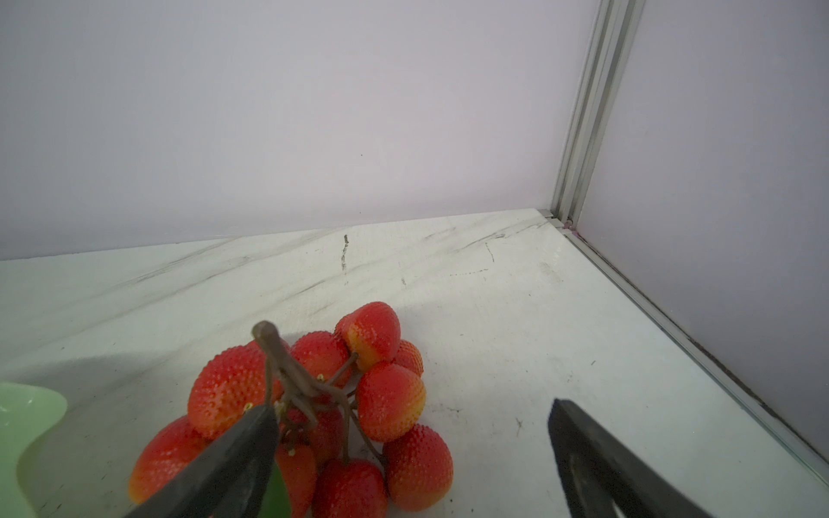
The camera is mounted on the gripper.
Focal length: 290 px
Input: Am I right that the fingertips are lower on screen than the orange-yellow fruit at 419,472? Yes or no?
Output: no
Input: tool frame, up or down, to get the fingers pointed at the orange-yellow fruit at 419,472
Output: down
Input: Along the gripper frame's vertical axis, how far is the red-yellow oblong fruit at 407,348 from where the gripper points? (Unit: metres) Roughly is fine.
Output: 0.06 metres down
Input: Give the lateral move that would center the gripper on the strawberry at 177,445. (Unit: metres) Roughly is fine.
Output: 0.10 metres to the left
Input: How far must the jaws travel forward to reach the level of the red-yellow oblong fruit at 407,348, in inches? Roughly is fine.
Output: around 4 inches
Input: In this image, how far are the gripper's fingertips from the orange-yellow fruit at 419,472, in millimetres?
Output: around 78 millimetres
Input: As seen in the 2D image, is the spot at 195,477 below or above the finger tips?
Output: below
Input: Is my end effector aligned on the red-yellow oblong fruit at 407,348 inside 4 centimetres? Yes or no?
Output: no
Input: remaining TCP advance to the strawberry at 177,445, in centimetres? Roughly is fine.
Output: around 2 centimetres
